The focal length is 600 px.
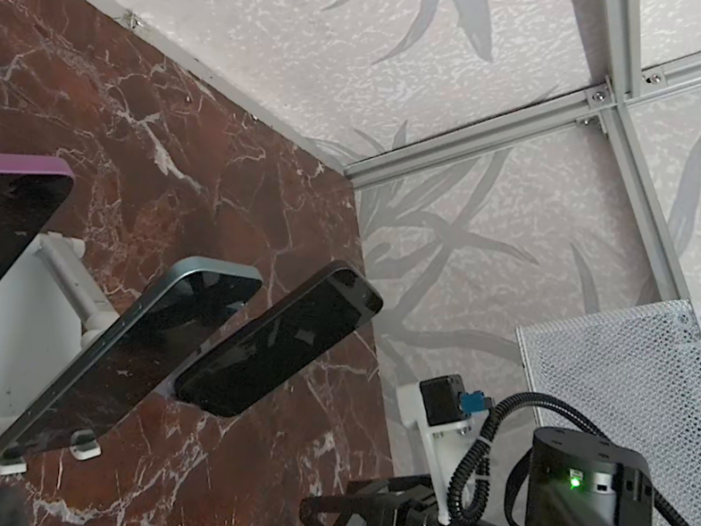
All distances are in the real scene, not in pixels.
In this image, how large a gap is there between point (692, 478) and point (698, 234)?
0.258m

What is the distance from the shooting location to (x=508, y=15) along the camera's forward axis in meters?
0.643

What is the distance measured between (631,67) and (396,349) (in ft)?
1.505

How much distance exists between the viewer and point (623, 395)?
72.2 cm

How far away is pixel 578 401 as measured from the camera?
731mm

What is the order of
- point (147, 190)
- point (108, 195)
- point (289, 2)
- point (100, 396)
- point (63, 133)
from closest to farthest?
1. point (100, 396)
2. point (63, 133)
3. point (108, 195)
4. point (147, 190)
5. point (289, 2)

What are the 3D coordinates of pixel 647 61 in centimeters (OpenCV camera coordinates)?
(36.8, -24.0, 77.7)

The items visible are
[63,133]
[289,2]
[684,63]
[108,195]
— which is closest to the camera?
[63,133]

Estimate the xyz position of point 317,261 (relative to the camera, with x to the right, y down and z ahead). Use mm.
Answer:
(-44, -5, 741)

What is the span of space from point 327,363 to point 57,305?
0.393 m

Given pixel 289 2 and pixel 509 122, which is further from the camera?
pixel 509 122

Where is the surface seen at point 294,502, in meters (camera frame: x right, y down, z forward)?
(-0.057, 0.203, 0.589)

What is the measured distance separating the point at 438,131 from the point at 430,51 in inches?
8.30

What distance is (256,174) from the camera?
0.638m

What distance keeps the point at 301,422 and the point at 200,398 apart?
0.210 meters

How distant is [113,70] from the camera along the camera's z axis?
452 mm

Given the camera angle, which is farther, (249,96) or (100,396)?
(249,96)

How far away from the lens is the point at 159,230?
47.3 cm

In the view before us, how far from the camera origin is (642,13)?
67.8 cm

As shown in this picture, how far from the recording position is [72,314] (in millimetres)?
366

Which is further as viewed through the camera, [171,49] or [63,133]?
[171,49]

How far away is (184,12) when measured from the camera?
1.756 ft

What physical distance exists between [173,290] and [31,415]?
0.318 ft
